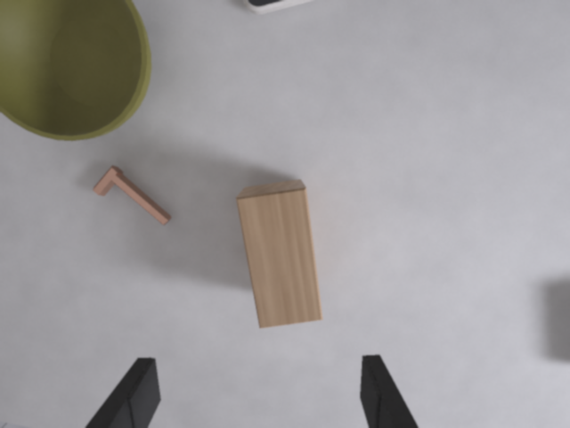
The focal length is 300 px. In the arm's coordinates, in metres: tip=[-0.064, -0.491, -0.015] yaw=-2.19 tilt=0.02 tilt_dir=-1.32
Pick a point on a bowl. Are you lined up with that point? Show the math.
Bowl: pixel (72, 66)
Where the gripper would land: (268, 278)
Offset right in the picture ≈ -0.132 m
Offset up in the picture ≈ 0.137 m
Picture right, in the arm's axes = (cos(yaw), sin(yaw)) = (cos(-2.19), sin(-2.19)) = (-0.580, -0.814)
Picture up, in the arm's axes = (-sin(yaw), cos(yaw)) = (0.814, -0.580)
Move = offset right × picture right + offset up × picture up = -0.132 × (-0.580, -0.814) + 0.137 × (0.814, -0.580) = (0.188, 0.028) m
New position = tip + move = (-0.064, -0.491) + (0.188, 0.028) = (0.124, -0.463) m
Distance to move = √(0.188² + 0.028²) = 0.190 m
Lined up (within 0.02 m)? 0.190 ≥ 0.02, so no
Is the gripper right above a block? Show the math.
Block: pixel (280, 252)
Where the gripper would land: (268, 278)
Offset right in the picture ≈ 0.007 m
Offset up in the picture ≈ 0.017 m
Picture right, in the arm's axes = (cos(yaw), sin(yaw)) = (cos(-2.19), sin(-2.19)) = (-0.580, -0.814)
Picture up, in the arm's axes = (-sin(yaw), cos(yaw)) = (0.814, -0.580)
Move = offset right × picture right + offset up × picture up = 0.007 × (-0.580, -0.814) + 0.017 × (0.814, -0.580) = (0.010, -0.016) m
New position = tip + move = (-0.064, -0.491) + (0.010, -0.016) = (-0.054, -0.507) m
Distance to move = √(0.010² + (-0.016)²) = 0.019 m
Lined up (within 0.02 m)? 0.019 < 0.02, so yes
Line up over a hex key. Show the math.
Hex key: pixel (131, 191)
Where the gripper would land: (268, 278)
Offset right in the picture ≈ -0.100 m
Offset up in the picture ≈ 0.051 m
Picture right, in the arm's axes = (cos(yaw), sin(yaw)) = (cos(-2.19), sin(-2.19)) = (-0.580, -0.814)
Picture up, in the arm's axes = (-sin(yaw), cos(yaw)) = (0.814, -0.580)
Move = offset right × picture right + offset up × picture up = -0.100 × (-0.580, -0.814) + 0.051 × (0.814, -0.580) = (0.100, 0.052) m
New position = tip + move = (-0.064, -0.491) + (0.100, 0.052) = (0.036, -0.439) m
Distance to move = √(0.100² + 0.052²) = 0.113 m
Lined up before the move (within 0.02 m)? 0.113 ≥ 0.02, so no
